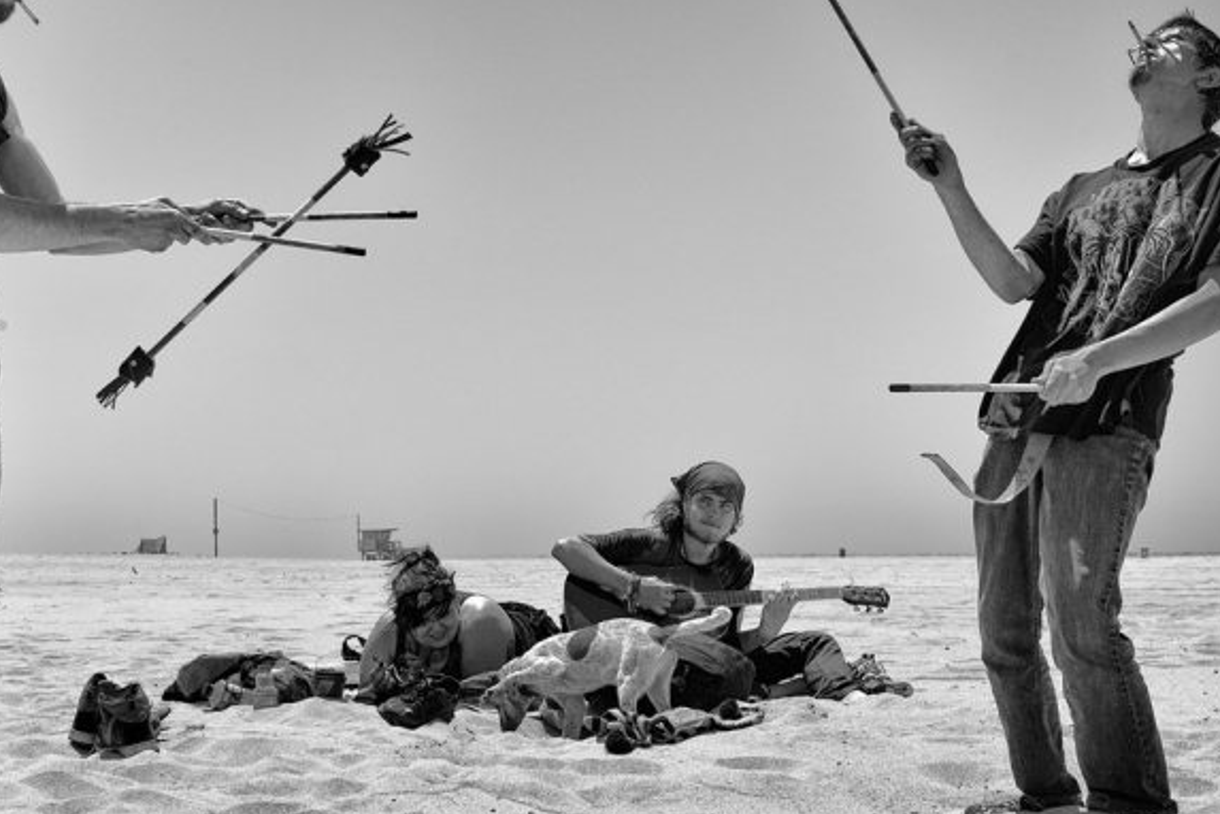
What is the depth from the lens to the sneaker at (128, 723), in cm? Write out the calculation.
Opposite edges: (131, 682), (130, 754)
Actual size parallel to the image plane ≈ 25.4 cm
Size in the image = sqrt((131 - 130)^2 + (754 - 682)^2) = 72 px
Focal length ≈ 1350 px
Depth = focal length * actual size / size in the image = 1350 * 25.4 / 72 = 476.2 cm
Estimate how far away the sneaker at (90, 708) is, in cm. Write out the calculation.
Opposite edges: (95, 672), (84, 754)
Actual size parallel to the image plane ≈ 29.1 cm
Size in the image = sqrt((95 - 84)^2 + (754 - 672)^2) = 83 px
Depth = focal length * actual size / size in the image = 1350 * 29.1 / 83 = 473.3 cm
